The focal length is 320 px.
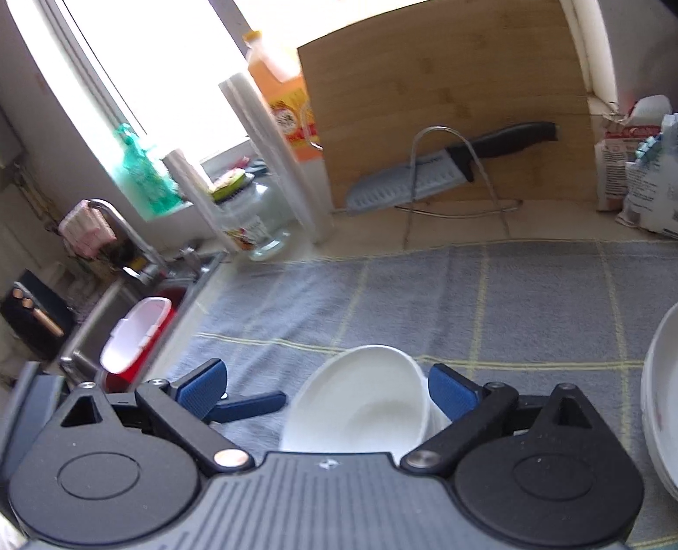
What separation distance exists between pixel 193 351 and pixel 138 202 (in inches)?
23.42

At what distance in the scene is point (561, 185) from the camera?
0.936 ft

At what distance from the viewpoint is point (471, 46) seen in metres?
0.269

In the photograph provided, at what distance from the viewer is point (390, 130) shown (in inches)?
14.59

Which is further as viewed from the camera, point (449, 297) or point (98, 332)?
point (98, 332)

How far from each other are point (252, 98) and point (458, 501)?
1.518 ft

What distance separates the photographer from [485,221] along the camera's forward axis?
1.285 ft

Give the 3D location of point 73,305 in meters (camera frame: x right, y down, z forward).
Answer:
(-0.969, 0.099, 0.887)

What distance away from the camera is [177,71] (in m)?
0.603

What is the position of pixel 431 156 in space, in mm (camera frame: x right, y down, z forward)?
(107, -137, 348)

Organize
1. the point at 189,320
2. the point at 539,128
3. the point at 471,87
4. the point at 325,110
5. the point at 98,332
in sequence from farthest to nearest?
1. the point at 98,332
2. the point at 189,320
3. the point at 325,110
4. the point at 471,87
5. the point at 539,128

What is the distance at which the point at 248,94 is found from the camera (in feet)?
1.244

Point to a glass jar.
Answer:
(257,221)

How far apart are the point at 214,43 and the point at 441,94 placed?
530 millimetres

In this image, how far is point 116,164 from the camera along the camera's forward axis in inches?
28.51

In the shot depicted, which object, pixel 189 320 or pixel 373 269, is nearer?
pixel 373 269

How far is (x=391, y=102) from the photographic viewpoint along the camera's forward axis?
1.158ft

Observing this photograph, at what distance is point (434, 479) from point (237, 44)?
2.166 feet
